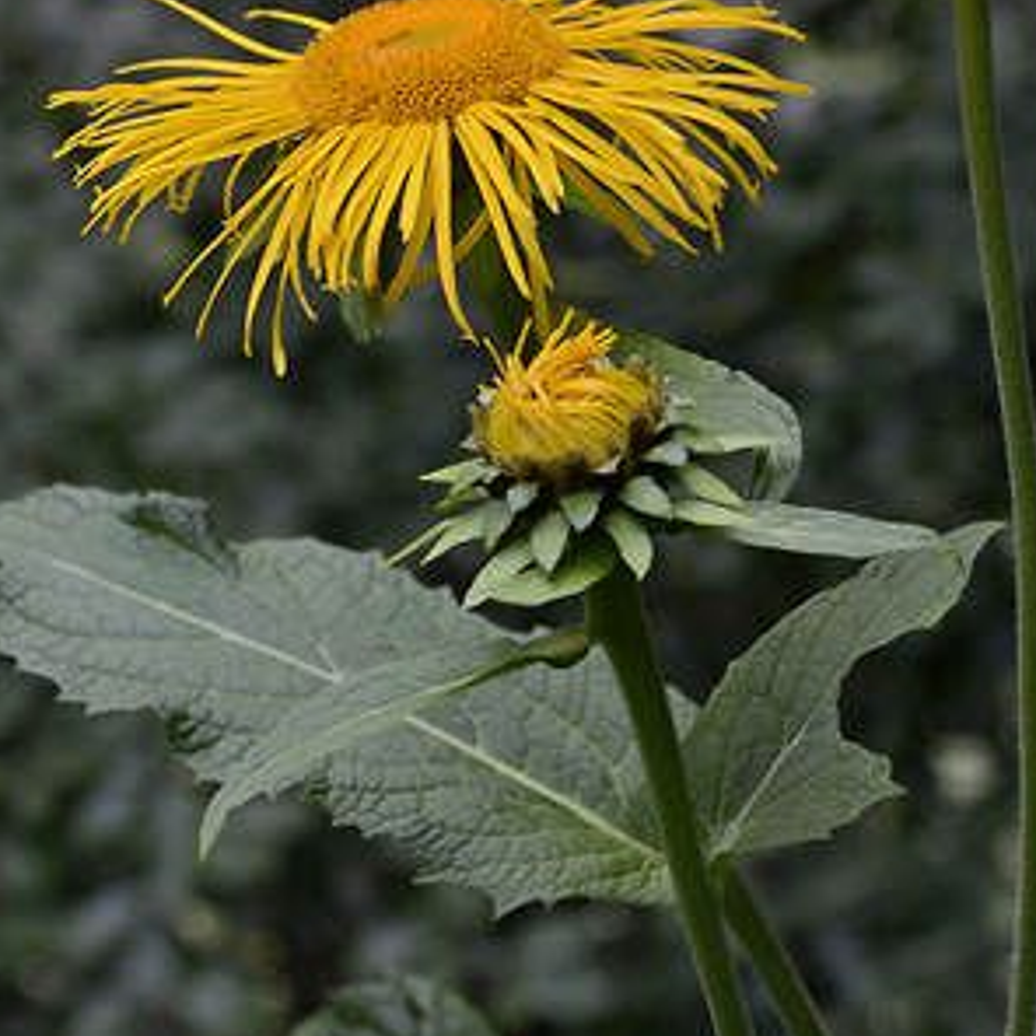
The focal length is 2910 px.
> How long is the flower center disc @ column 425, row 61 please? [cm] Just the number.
2.4
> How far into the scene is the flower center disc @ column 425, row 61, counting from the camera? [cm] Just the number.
26.6
